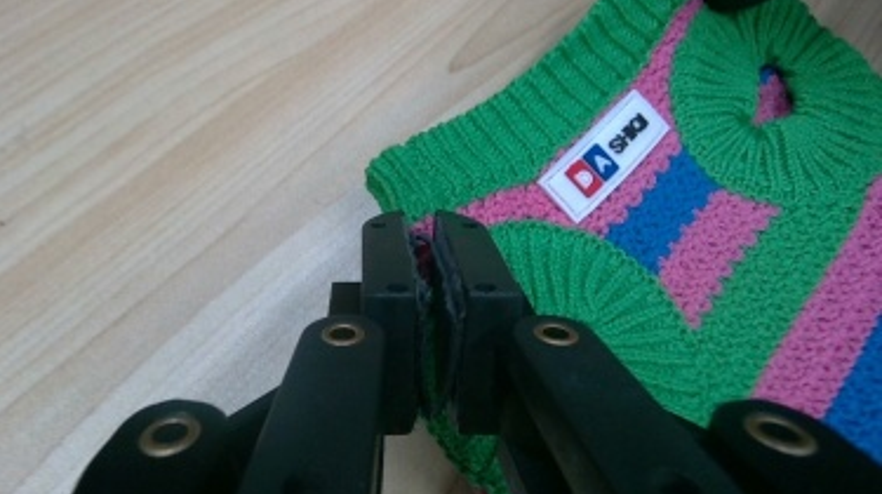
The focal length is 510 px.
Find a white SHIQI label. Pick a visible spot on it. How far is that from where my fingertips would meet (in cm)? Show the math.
Where the fingertips would meet: at (429, 272), depth ≈ 11.2 cm
White SHIQI label: at (605, 154), depth ≈ 12.1 cm
Forward = object depth - fingertip depth = 12.1 - 11.2 = 0.9 cm
Right of the fingertips ≈ 4.3 cm
Down from the fingertips ≈ -2.8 cm
Straight-line distance = sqrt(forward^2 + right^2 + down^2) = sqrt(0.9^2 + 4.3^2 + (-2.8)^2) = 5.2 cm
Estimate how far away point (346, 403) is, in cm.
6.1
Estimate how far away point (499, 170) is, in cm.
11.7
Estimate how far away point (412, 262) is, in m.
0.089
